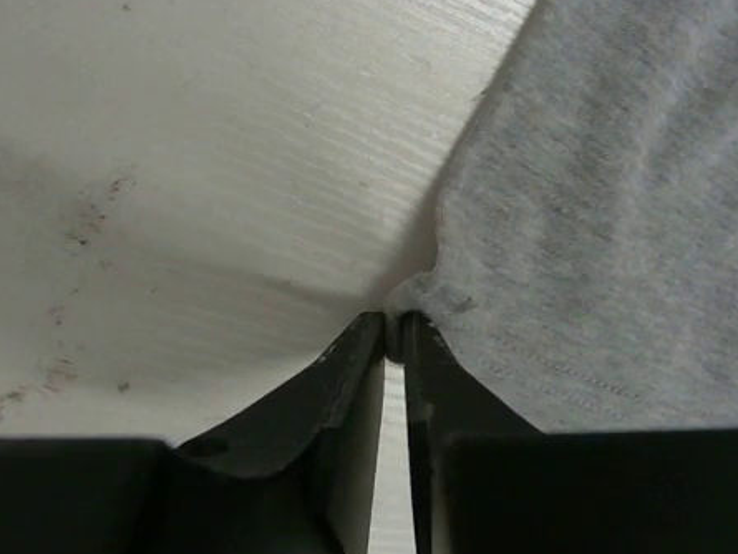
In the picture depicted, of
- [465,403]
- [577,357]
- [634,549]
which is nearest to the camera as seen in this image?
[634,549]

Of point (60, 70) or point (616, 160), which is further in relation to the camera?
point (616, 160)

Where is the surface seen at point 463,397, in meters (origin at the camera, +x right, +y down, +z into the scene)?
(0.014, 0.017, 0.093)

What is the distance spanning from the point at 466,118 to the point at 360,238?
0.116 ft

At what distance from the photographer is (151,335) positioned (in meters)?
0.144

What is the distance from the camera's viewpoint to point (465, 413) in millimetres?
86

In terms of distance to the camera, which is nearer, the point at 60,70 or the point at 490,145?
the point at 60,70

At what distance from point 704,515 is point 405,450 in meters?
0.145

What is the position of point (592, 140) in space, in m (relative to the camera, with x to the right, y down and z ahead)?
(0.052, -0.032, 0.147)

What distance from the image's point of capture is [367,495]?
133mm

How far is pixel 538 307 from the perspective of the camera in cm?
16.0

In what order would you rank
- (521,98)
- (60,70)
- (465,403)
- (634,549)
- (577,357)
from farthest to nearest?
(577,357)
(521,98)
(60,70)
(465,403)
(634,549)

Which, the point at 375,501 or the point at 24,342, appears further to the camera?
the point at 375,501

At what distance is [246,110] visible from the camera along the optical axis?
0.425 ft

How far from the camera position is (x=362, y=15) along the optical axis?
0.127 m

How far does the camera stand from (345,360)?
0.368ft

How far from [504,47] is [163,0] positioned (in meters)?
0.069

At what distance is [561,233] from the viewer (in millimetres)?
154

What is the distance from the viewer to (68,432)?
0.487 feet

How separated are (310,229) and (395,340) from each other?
0.112ft

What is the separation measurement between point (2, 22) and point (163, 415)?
0.284 feet

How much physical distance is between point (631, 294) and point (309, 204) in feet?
0.284

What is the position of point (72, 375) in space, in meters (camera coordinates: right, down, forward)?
(-0.064, 0.021, 0.143)
